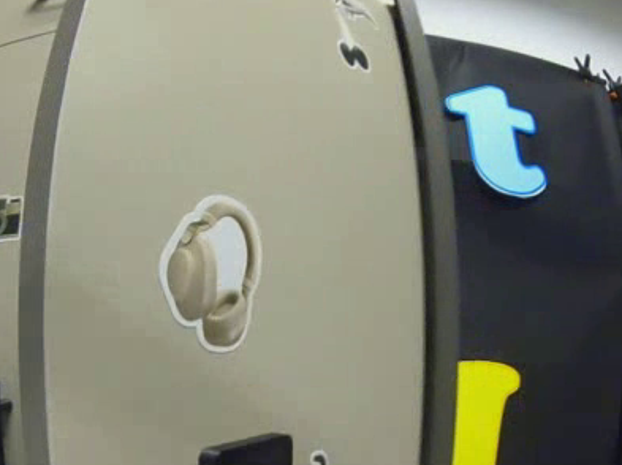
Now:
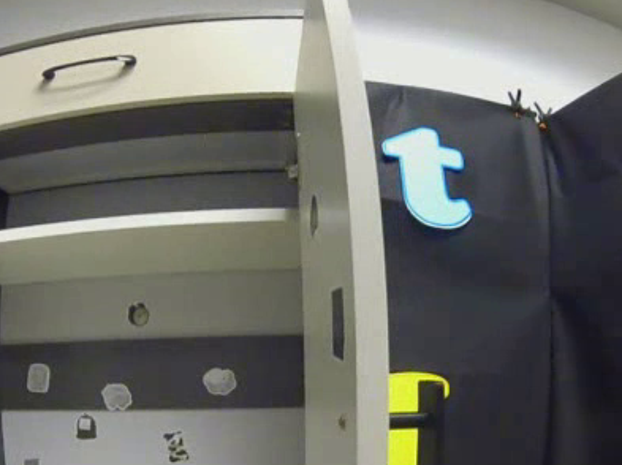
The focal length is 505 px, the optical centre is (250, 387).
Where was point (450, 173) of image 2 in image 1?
[521, 136]
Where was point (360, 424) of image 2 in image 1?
moved
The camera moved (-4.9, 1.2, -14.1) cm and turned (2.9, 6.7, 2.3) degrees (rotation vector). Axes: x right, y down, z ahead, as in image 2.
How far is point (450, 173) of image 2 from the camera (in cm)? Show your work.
In image 1: (521, 136)
Lens distortion: too large to triangulate
Estimated depth ≈ 102.1 cm
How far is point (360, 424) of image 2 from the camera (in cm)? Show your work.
In image 1: it moved, so can't triangulate
Estimated depth ≈ 22.5 cm
